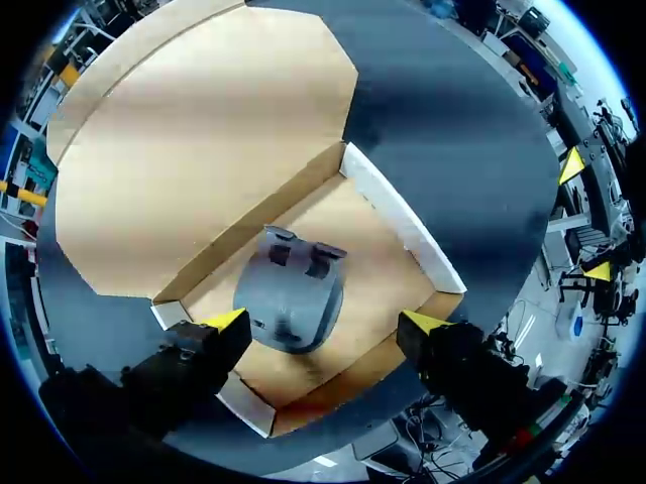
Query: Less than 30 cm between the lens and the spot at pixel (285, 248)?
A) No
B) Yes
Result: B
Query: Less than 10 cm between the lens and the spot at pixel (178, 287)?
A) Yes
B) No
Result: B
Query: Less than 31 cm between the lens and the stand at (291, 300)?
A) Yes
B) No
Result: A
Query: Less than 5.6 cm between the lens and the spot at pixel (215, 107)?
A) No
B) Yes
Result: A
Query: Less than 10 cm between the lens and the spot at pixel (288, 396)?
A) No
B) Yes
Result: A
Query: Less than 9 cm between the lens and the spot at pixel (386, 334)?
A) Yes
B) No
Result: B
